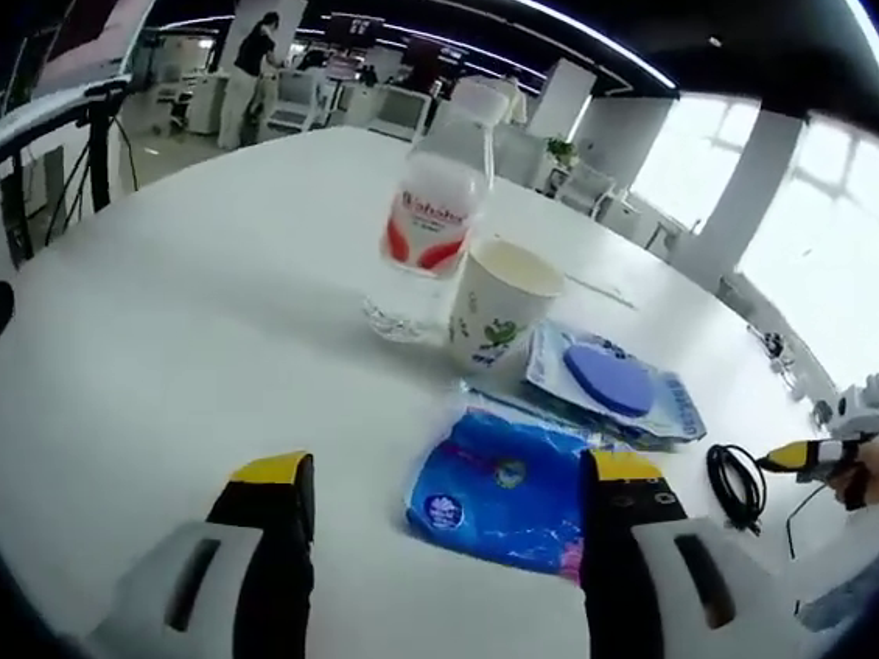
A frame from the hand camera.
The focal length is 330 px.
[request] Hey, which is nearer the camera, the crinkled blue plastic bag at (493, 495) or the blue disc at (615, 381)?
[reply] crinkled blue plastic bag
